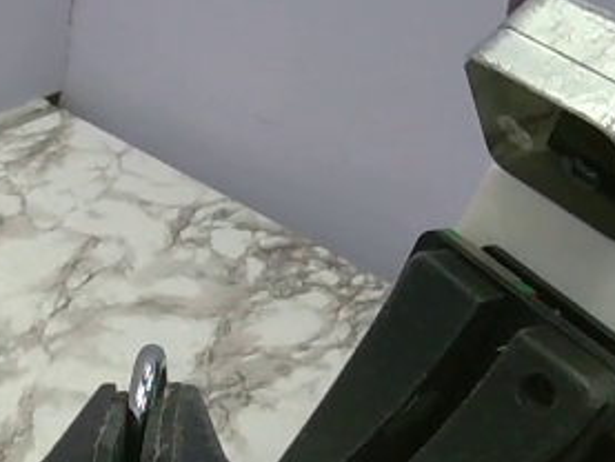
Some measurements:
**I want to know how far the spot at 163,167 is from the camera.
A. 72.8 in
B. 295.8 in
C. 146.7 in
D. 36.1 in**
D

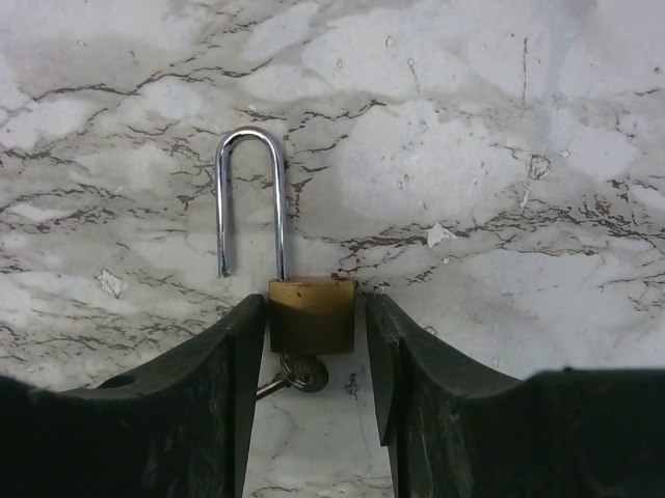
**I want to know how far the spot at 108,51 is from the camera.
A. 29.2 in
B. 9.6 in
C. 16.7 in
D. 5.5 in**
D

